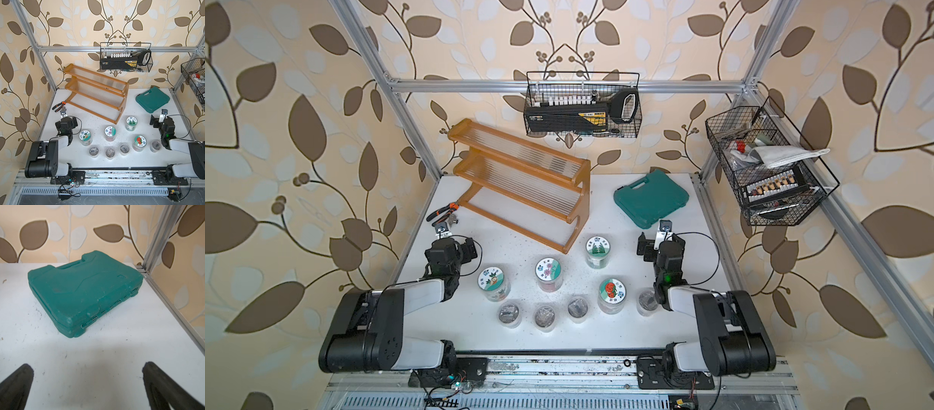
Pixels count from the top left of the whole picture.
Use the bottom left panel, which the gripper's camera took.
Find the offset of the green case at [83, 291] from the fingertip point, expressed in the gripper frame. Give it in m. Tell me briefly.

You'd move 0.005 m to the left, 0.006 m up and 0.160 m forward.

